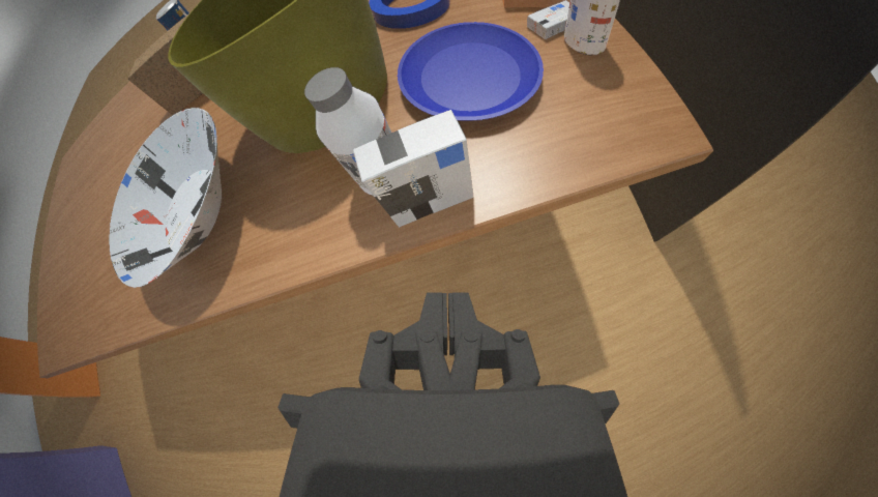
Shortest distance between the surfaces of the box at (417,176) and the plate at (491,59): 4.6 cm
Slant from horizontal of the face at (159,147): 52 degrees
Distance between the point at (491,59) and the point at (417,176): 20.7 cm
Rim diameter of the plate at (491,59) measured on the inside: 14.8 cm
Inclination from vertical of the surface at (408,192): 0 degrees
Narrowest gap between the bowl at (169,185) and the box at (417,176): 16.8 cm
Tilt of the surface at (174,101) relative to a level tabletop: 90 degrees
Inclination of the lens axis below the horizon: 73 degrees
